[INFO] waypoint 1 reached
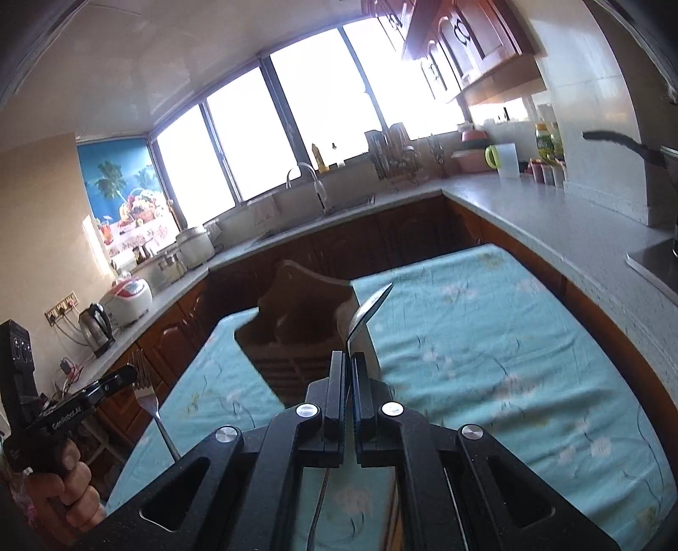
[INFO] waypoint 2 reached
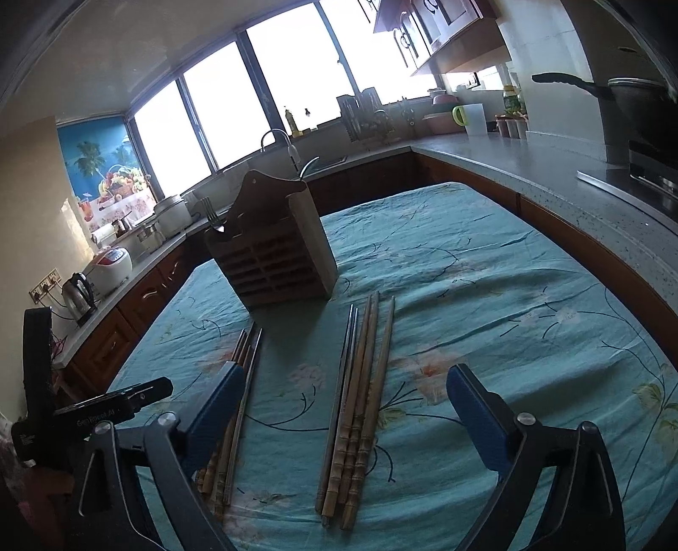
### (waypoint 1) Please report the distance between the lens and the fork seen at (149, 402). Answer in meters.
Around 0.18 metres

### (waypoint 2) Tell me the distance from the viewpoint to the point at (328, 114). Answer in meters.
Around 1.62 metres

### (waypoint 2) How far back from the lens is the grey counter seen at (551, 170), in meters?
Around 0.33 metres

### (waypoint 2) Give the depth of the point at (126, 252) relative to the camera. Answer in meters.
Around 1.05 metres

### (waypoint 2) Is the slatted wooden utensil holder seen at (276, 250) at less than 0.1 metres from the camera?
No

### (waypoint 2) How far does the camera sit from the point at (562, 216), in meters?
Around 0.25 metres

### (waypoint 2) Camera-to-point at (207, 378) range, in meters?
Around 0.28 metres

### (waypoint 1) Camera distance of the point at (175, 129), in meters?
Around 1.71 metres

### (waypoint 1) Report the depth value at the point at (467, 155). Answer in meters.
Around 1.26 metres

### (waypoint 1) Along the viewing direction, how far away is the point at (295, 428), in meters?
Around 0.07 metres

